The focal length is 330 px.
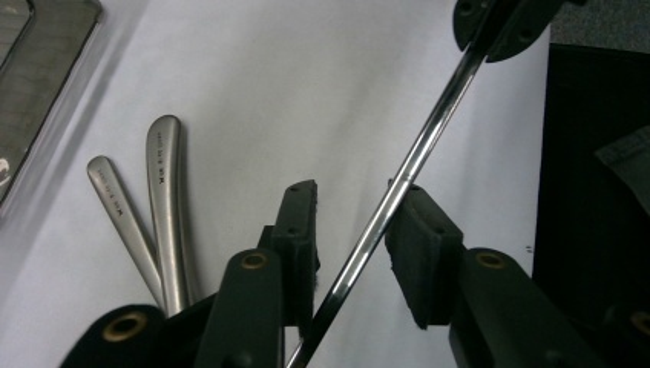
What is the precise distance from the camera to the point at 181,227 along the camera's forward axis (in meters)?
0.16

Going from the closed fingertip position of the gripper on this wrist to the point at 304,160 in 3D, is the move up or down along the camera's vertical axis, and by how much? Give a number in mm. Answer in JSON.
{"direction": "up", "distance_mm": 19}

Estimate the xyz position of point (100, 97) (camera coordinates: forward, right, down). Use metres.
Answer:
(0.184, -0.125, -0.049)

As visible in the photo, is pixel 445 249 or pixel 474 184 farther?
pixel 474 184

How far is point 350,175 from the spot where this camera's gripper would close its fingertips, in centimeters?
4.6

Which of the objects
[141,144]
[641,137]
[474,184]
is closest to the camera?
[474,184]

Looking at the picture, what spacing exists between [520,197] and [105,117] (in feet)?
0.70

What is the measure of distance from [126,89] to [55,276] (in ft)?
0.33

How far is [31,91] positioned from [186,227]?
0.360 feet

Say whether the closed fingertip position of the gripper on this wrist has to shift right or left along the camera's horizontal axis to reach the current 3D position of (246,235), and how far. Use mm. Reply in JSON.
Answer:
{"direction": "left", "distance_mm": 46}

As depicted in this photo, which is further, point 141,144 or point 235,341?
point 141,144

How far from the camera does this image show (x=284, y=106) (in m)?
0.17

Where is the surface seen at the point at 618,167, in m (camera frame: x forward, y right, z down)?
(0.199, 0.177, -0.010)

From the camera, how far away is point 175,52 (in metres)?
0.19

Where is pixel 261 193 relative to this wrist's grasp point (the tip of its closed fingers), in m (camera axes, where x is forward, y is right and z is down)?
(0.045, -0.040, -0.003)

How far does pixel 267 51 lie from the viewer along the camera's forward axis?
184 mm

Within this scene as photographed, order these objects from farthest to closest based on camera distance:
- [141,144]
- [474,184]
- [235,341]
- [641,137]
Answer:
1. [641,137]
2. [141,144]
3. [474,184]
4. [235,341]

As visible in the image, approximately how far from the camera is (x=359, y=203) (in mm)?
154

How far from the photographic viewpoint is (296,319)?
7.8 centimetres

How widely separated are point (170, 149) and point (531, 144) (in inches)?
6.87

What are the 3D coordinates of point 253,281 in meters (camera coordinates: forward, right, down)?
(0.065, -0.014, 0.019)

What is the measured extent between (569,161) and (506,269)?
184mm

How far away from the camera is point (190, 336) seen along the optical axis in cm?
6.4

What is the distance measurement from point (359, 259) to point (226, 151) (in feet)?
0.34

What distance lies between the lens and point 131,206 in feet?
0.53

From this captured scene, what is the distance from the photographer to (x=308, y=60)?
0.590ft

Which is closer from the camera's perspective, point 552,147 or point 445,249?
point 445,249
